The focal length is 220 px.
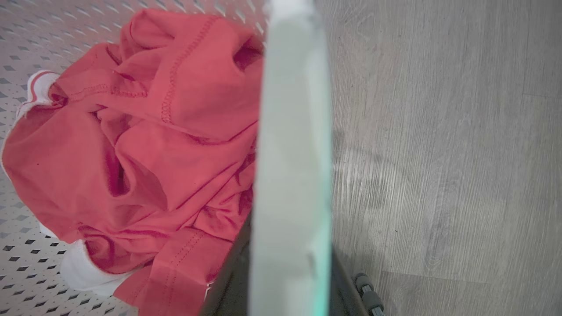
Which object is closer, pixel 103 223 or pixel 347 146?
pixel 103 223

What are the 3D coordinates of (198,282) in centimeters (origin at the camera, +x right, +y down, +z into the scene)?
(-4.8, 7.5, 12.7)

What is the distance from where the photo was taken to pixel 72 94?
139 millimetres

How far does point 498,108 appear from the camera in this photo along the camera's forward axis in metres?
0.32

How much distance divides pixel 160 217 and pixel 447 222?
1.321 feet

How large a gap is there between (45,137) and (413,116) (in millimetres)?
427

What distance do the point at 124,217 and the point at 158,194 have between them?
0.03 meters

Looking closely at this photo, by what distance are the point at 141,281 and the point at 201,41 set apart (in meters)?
0.16

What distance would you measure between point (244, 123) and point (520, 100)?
1.473ft

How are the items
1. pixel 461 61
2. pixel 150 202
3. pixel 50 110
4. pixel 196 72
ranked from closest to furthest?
1. pixel 196 72
2. pixel 150 202
3. pixel 50 110
4. pixel 461 61

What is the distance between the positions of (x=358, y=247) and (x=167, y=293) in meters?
0.31

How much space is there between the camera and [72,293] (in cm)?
16.4

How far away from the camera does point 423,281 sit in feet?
1.11

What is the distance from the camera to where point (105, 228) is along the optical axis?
5.80 inches

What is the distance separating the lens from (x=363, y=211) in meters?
0.35

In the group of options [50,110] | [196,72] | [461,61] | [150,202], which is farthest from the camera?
[461,61]

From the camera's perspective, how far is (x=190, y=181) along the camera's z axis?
125mm

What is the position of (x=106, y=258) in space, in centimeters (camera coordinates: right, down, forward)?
(-13.0, 7.7, 15.9)

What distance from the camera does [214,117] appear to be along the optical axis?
0.11m

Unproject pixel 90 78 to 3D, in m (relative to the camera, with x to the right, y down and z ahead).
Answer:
(-0.118, -0.048, 0.132)

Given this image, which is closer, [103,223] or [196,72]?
[196,72]

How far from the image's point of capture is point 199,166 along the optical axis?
0.12m

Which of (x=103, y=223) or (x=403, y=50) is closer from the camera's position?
(x=103, y=223)
